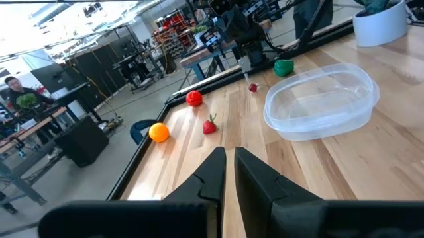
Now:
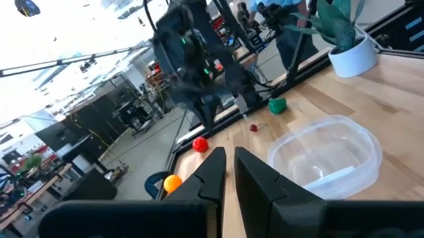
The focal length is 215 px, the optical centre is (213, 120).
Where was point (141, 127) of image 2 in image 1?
[141, 84]
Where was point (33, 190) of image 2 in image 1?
[26, 127]
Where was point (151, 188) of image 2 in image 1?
[136, 134]
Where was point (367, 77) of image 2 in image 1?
[390, 48]
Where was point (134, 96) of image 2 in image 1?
[137, 51]
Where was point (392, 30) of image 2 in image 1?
out of view
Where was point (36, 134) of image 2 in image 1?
[32, 72]
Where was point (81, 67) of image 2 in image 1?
[85, 11]
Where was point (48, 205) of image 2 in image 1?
[41, 145]
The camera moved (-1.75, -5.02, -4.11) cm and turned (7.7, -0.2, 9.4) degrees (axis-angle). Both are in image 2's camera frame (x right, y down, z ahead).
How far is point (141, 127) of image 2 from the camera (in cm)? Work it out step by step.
Match in image 1: (141, 84)
Lens distortion: small
Corrected for the turn = (141, 84) rotated by (-7.7, 0.2, -9.4) degrees = (140, 125)
Shift in y = 125 − 127 = -2 px, too small to triangulate
Depth by eye ≈ 501.9 cm
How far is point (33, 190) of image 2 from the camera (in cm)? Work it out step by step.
Match in image 1: (26, 127)
Lens distortion: small
Corrected for the turn = (26, 127) rotated by (-7.7, 0.2, -9.4) degrees = (29, 187)
Shift in x = 29 − 33 = -4 px, too small to triangulate
Depth by eye ≈ 289.6 cm
